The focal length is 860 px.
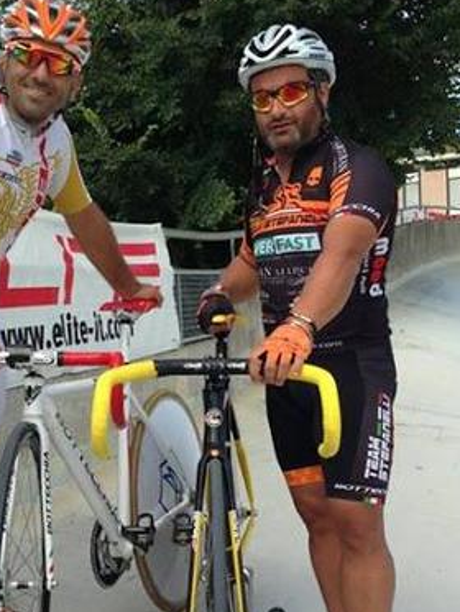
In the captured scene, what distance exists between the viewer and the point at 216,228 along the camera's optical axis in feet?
32.0

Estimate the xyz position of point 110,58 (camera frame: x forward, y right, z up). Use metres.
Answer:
(9.54, -1.30, 2.69)

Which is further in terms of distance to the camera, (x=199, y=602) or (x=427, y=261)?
(x=427, y=261)

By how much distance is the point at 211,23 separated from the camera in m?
9.04

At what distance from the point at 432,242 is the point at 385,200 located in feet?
57.1

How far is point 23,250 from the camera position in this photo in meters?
4.79

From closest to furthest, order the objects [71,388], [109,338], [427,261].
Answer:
[71,388]
[109,338]
[427,261]

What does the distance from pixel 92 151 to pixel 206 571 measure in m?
7.33

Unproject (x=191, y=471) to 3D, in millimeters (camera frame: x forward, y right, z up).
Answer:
(3120, -142, -610)

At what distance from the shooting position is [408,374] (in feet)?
26.2

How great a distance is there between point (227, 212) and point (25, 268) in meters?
4.65

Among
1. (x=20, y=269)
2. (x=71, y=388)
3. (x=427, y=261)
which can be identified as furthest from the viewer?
(x=427, y=261)

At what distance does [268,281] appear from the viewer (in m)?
2.58

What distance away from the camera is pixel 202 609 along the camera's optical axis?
2.19 m

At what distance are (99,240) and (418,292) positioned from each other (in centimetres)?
1160

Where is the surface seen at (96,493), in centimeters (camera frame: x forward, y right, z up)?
(265, -42, -59)

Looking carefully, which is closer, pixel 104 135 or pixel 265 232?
pixel 265 232

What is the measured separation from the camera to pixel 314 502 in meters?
2.56

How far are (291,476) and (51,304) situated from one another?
2688mm

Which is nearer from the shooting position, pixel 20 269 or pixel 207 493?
pixel 207 493

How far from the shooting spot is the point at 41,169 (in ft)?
9.12

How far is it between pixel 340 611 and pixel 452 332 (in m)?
8.32

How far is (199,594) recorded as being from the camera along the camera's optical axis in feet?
7.16
